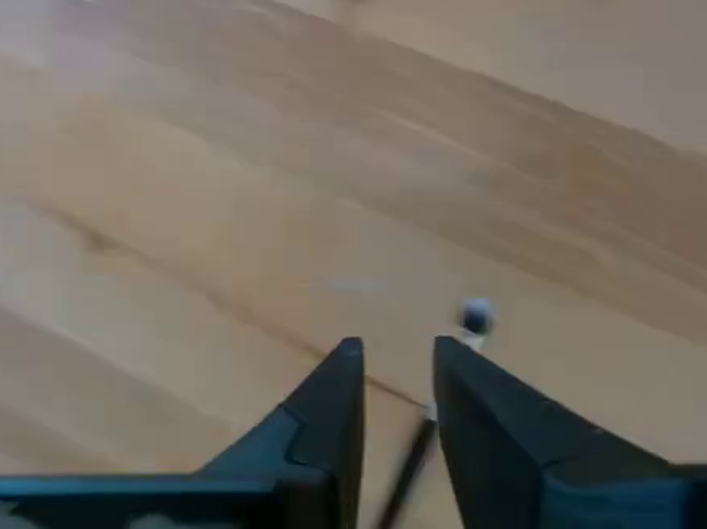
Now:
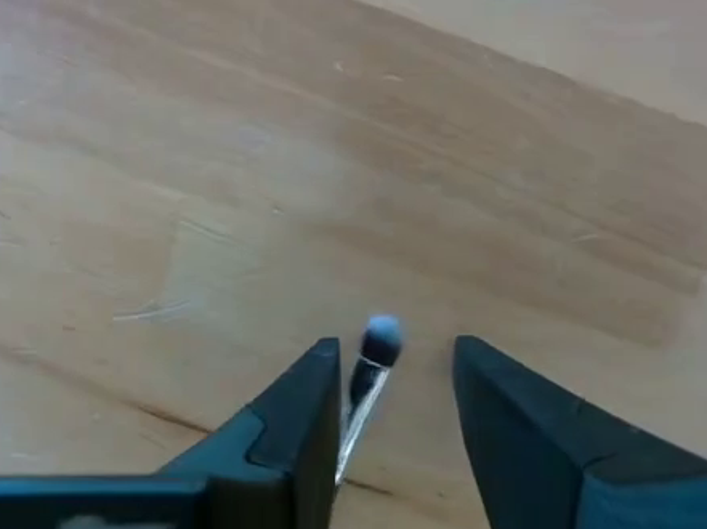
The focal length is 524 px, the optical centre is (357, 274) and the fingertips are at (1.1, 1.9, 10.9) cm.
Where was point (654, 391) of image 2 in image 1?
[705, 382]
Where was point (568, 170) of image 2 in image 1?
[638, 203]
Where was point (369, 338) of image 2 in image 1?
[470, 311]
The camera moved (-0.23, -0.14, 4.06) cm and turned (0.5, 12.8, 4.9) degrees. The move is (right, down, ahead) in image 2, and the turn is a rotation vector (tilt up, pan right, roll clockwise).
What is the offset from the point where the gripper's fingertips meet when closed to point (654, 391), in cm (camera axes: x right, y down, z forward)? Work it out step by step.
In image 1: (705, 382)
Lens distortion: small
Without the rotation = (705, 382) rotated by (-0.5, -12.8, -4.9) degrees = (563, 352)
Disparity in x = 563 - 654 = -91 px
Pixels from centre = 563 - 357 = 206 px
Depth = (focal length × move right - pixels from centre × move ahead) / disparity = (524 × (-0.23) - 206 × 4.06) / (-91) = (-120.52 - 836.36) / (-91) = -956.88 / (-91) = 10.5 cm
Right of the camera = (x - centre x) × depth / focal length = (654 - 357) × 10.5 / 524 = 6.0 cm
Down from the camera = (y - centre y) × depth / focal length = (391 - 274) × 10.5 / 524 = 2.3 cm
Offset = (right, down, depth) - fingertips = (6.0, 2.3, 10.5) - (1.1, 1.9, 10.9) = (4.9, 0.4, -0.4) cm
If I closed now, would that point be between the fingertips? maybe
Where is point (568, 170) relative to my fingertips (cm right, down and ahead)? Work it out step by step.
In image 1: (638, 203)
Lens distortion: small
Without the rotation = (638, 203) rotated by (-0.5, -12.8, -4.9) degrees = (495, 197)
Disparity in x = 495 - 568 = -73 px
Pixels from centre = 495 - 357 = 138 px
Depth = (focal length × move right - pixels from centre × move ahead) / disparity = (524 × (-0.23) - 138 × 4.06) / (-73) = (-120.52 - 560.28) / (-73) = -680.8 / (-73) = 9.3 cm
Right of the camera = (x - centre x) × depth / focal length = (568 - 357) × 9.3 / 524 = 3.7 cm
Down from the camera = (y - centre y) × depth / focal length = (170 - 274) × 9.3 / 524 = -1.8 cm
Offset = (right, down, depth) - fingertips = (3.7, -1.8, 9.3) - (1.1, 1.9, 10.9) = (2.6, -3.7, -1.6) cm
If I closed now, would that point be between the fingertips? no
